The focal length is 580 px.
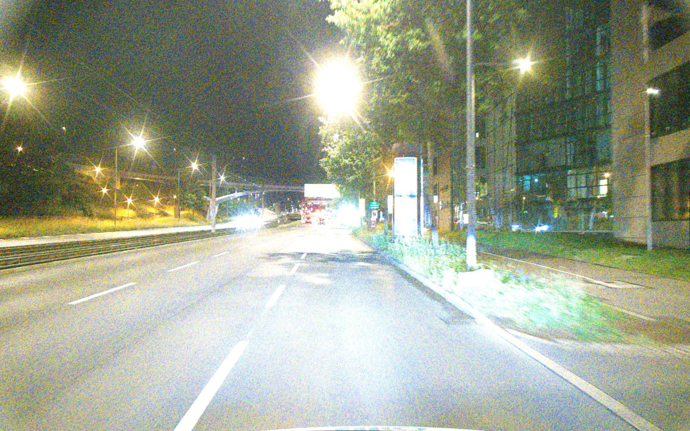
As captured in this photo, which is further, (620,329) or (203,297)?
(203,297)

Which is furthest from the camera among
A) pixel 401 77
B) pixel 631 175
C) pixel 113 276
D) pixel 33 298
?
pixel 631 175

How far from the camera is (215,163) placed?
182 feet

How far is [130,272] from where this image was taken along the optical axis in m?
14.6

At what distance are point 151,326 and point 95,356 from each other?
164cm

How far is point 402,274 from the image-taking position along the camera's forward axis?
1599 centimetres

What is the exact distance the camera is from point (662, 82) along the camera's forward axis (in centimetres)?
2340

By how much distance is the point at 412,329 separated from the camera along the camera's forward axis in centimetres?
803

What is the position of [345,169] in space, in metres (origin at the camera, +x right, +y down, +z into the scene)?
(-0.47, -3.81, 54.33)

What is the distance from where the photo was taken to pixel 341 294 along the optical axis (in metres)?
11.4

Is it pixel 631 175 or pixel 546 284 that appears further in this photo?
pixel 631 175

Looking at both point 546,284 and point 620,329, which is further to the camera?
point 546,284

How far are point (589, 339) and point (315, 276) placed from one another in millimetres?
8682

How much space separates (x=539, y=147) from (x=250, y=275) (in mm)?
57571

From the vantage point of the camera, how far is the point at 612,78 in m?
27.6

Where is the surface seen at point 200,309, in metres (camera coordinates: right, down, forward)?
(-2.42, 1.49, 9.35)

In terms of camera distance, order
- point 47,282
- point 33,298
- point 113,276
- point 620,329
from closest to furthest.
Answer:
point 620,329
point 33,298
point 47,282
point 113,276

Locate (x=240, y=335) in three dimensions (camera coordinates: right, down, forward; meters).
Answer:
(-1.38, 1.48, 7.28)

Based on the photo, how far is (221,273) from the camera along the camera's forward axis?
14.9 m

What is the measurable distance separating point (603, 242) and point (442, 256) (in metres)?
9.71

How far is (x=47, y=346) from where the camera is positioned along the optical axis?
6509mm

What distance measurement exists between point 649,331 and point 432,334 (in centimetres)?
277

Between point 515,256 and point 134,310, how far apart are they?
15.1 meters
